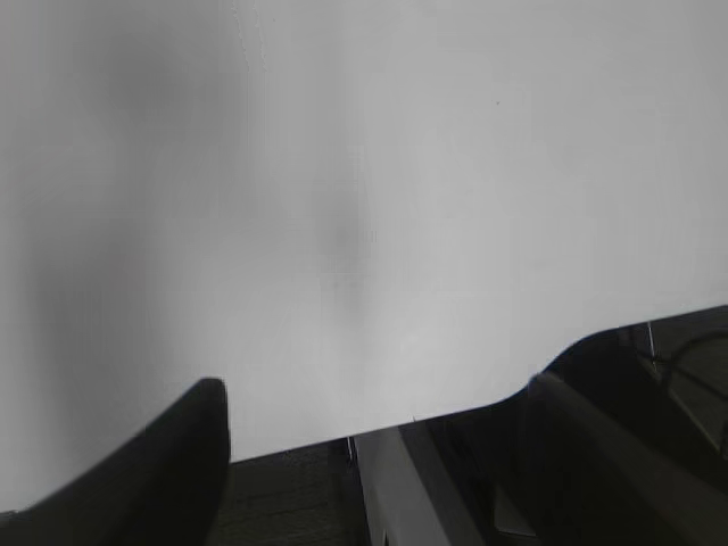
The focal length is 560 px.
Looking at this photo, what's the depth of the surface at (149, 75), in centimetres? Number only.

23.4

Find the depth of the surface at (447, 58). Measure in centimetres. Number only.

23.8

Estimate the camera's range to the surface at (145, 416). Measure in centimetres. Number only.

25.5

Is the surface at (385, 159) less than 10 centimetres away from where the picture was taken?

No

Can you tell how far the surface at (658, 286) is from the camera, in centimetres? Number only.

25.4

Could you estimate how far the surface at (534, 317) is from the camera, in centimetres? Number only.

25.4

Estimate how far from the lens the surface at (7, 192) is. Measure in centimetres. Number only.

23.8

